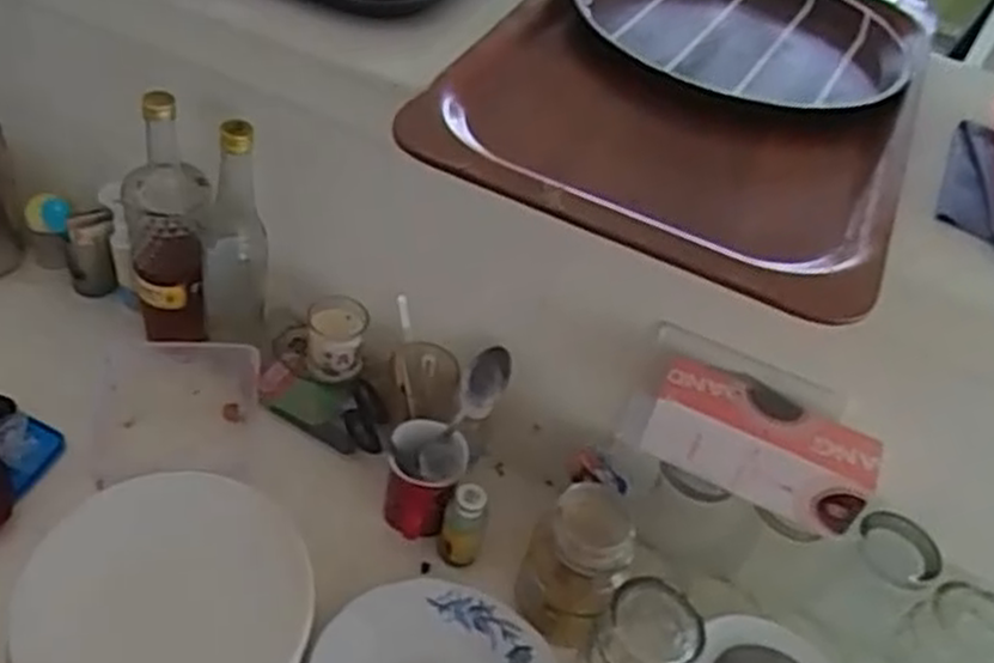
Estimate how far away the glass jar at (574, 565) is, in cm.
69.8
